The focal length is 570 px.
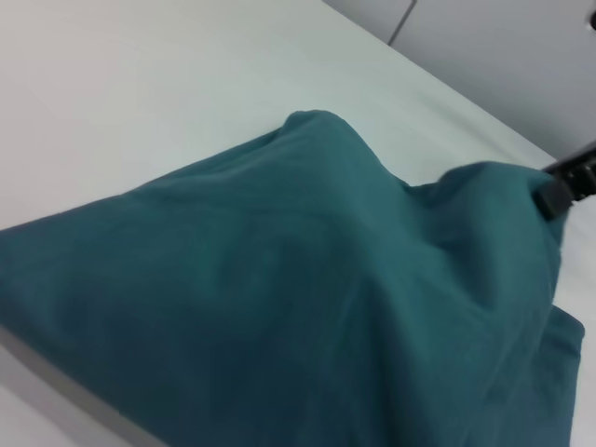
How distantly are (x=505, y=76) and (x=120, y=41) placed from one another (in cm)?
49.3

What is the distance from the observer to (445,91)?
691 mm

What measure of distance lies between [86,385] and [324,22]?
568 millimetres

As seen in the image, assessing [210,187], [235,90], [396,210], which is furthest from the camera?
[235,90]

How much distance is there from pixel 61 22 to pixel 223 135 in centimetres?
13.9

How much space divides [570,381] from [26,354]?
30.4 centimetres

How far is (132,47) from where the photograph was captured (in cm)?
41.8

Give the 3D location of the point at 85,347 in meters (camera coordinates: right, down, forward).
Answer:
(-0.078, 0.045, 0.216)

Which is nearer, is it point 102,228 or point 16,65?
point 102,228

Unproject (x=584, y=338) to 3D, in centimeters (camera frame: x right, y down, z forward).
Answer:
(20.7, 7.9, 40.6)

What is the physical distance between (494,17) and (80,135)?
1.840 feet

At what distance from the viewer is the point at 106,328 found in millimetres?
224

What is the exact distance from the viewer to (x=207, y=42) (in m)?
0.482

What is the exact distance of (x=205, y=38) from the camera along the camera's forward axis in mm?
488

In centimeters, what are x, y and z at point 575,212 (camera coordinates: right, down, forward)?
(29.1, -1.5, 58.6)

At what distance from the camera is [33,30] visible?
373mm

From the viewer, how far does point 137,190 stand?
29.7 cm

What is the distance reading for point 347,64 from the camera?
0.604 meters

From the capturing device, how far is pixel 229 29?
0.528 m

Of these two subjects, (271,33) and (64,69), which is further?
(271,33)

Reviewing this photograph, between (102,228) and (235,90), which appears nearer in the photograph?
(102,228)

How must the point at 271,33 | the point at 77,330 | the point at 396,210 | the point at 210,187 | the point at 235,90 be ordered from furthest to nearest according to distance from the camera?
1. the point at 271,33
2. the point at 235,90
3. the point at 396,210
4. the point at 210,187
5. the point at 77,330

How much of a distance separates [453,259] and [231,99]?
0.201 m
